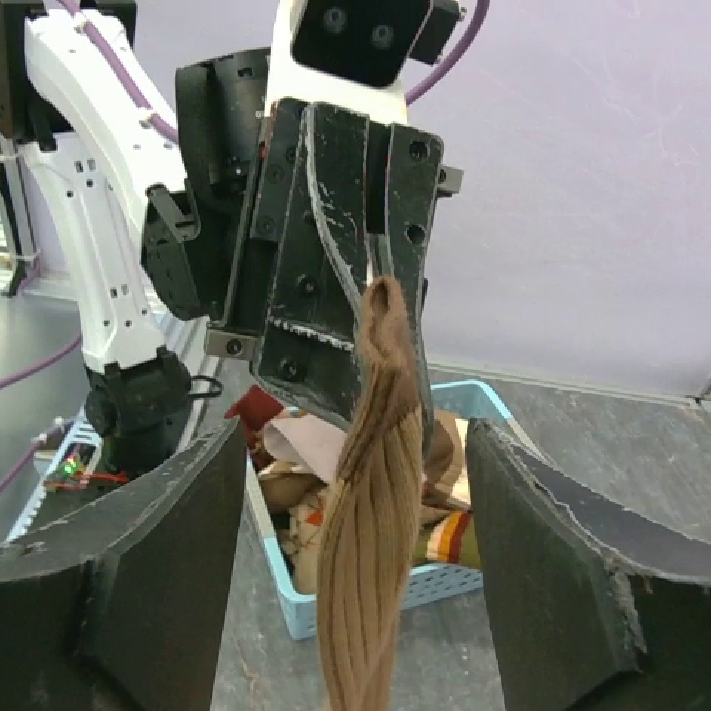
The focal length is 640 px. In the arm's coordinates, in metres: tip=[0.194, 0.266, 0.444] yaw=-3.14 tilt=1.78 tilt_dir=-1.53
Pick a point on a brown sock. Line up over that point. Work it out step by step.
Brown sock: pixel (372, 507)
Where the gripper would land: (352, 443)
Gap right in the image ≈ 0.007 m
Gap up in the image ≈ -0.007 m
Image right, in the arm's axes = (cos(yaw), sin(yaw)) = (cos(-3.14), sin(-3.14)) = (-1.000, -0.002)
Image up, in the arm's axes = (-sin(yaw), cos(yaw)) = (0.002, -1.000)
Move = gap right × image right + gap up × image up = 0.007 × (-1.000, -0.002) + (-0.007) × (0.002, -1.000) = (-0.007, 0.007) m
Target = tip + move = (0.194, 0.266) + (-0.007, 0.007) = (0.187, 0.273) m
Length of the move = √((-0.007)² + 0.007²) = 0.010 m
Lined up before the move (within 0.02 m)? 0.010 < 0.02, so yes
